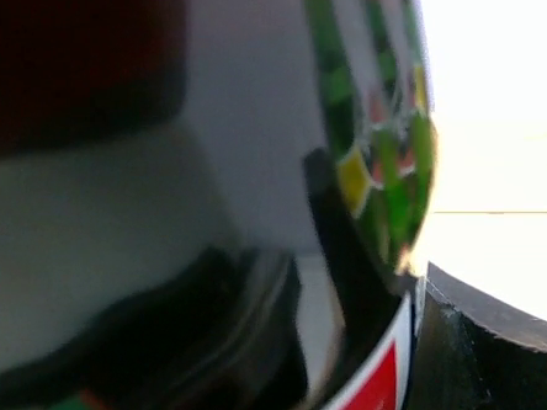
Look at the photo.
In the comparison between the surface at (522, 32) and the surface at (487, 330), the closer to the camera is the surface at (487, 330).
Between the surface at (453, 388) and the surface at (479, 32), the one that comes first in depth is the surface at (453, 388).
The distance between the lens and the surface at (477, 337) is 3 inches.
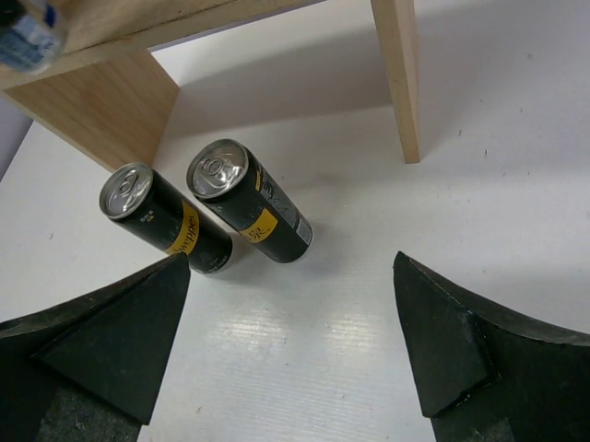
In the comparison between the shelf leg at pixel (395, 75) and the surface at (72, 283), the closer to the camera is the shelf leg at pixel (395, 75).
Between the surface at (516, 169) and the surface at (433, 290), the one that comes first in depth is the surface at (433, 290).
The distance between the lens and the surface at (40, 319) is 3 inches.
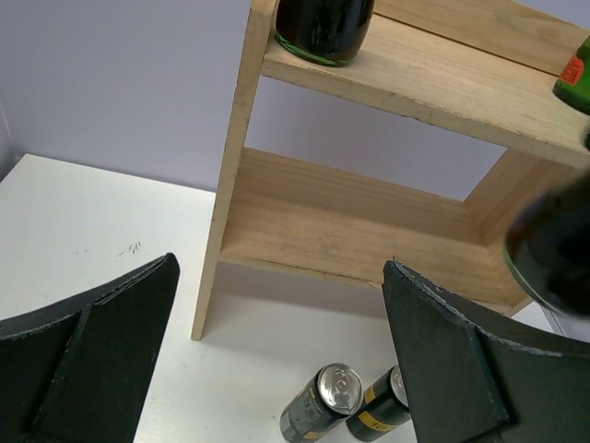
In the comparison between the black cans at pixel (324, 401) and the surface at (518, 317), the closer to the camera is the black cans at pixel (324, 401).
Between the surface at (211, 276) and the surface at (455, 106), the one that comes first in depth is the surface at (455, 106).
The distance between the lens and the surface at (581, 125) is 13 inches.
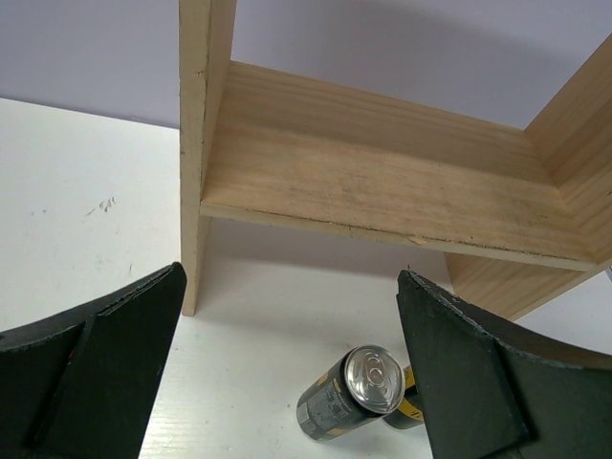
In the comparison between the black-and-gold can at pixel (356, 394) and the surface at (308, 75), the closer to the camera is the black-and-gold can at pixel (356, 394).
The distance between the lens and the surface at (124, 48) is 20 inches.
